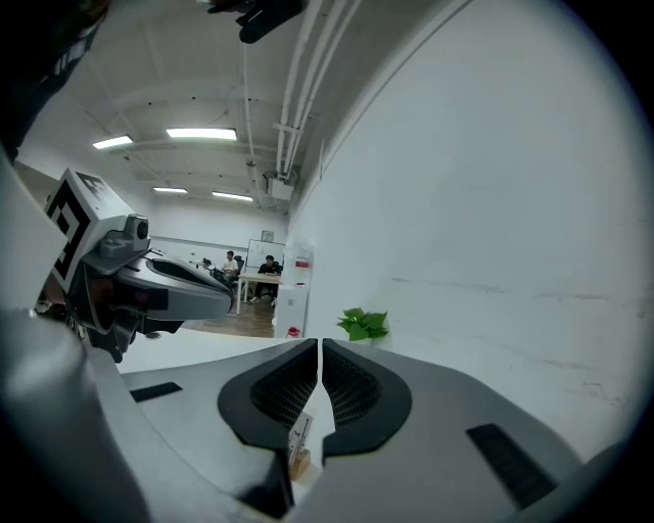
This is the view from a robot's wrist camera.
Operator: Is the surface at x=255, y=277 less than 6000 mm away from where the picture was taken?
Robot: Yes.
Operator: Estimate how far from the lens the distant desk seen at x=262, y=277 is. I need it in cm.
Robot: 292.5 cm.
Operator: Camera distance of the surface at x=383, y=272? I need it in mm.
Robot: 535 mm.
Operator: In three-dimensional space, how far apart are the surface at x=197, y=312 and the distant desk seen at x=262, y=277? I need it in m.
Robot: 3.053 m.
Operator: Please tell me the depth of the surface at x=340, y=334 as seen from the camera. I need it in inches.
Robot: 30.0 in.
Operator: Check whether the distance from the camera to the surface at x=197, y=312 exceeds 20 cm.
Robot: No.
